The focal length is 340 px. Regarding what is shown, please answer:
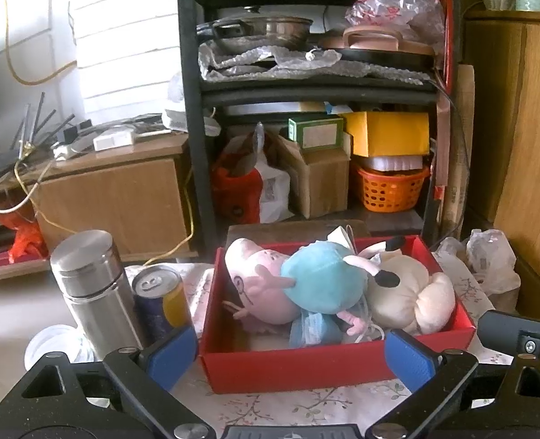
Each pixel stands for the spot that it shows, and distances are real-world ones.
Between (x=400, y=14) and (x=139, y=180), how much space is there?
66.1 centimetres

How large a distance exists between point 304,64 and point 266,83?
88mm

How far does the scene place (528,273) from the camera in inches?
25.96

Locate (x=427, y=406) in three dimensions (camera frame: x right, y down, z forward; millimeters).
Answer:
(35, 42, 61)

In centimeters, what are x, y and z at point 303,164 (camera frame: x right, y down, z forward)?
(8.1, -13.7, 82.8)

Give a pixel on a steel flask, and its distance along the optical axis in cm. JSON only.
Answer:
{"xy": [95, 293], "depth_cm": 24.8}

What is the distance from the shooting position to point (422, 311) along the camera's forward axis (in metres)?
0.32

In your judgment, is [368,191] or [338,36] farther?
[368,191]

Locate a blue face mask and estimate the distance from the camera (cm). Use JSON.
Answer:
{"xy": [308, 329], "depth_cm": 32.7}

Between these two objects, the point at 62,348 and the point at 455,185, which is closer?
the point at 62,348

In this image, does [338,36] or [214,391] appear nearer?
[214,391]

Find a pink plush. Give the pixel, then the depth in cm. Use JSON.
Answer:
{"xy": [254, 286], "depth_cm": 34.5}

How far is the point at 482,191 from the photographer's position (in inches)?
34.70

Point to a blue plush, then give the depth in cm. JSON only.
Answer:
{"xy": [324, 282], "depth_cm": 30.7}

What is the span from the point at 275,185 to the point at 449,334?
616mm

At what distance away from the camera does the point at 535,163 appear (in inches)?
24.79

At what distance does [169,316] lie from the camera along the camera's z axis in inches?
12.58

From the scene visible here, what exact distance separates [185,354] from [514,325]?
14.0 cm

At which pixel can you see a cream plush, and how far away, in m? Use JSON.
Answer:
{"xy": [409, 295], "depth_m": 0.328}

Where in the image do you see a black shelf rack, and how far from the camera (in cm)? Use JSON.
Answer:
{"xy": [315, 86], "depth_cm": 65.7}

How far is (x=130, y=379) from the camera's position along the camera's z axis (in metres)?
0.07

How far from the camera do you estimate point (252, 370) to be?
1.000ft

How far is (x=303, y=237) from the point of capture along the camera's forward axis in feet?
2.03
